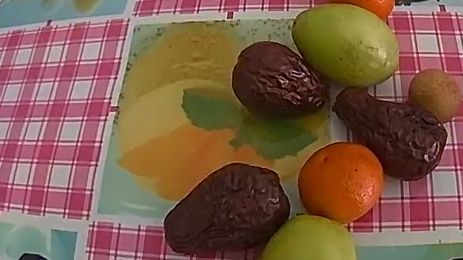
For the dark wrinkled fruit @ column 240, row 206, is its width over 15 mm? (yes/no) yes
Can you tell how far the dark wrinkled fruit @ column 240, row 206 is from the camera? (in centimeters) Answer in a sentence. In camera coordinates, the dark wrinkled fruit @ column 240, row 206 has a depth of 17.8 cm.
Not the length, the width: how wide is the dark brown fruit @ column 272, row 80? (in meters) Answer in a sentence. The width across the dark brown fruit @ column 272, row 80 works out to 0.041 m.
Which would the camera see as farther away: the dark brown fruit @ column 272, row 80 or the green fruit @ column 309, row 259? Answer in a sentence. In this photo, of the dark brown fruit @ column 272, row 80 and the green fruit @ column 309, row 259, the more distant one is the dark brown fruit.
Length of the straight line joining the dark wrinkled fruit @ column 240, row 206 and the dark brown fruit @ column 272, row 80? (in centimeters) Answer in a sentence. As the crow flies, the dark wrinkled fruit @ column 240, row 206 to the dark brown fruit @ column 272, row 80 is 6.0 cm.
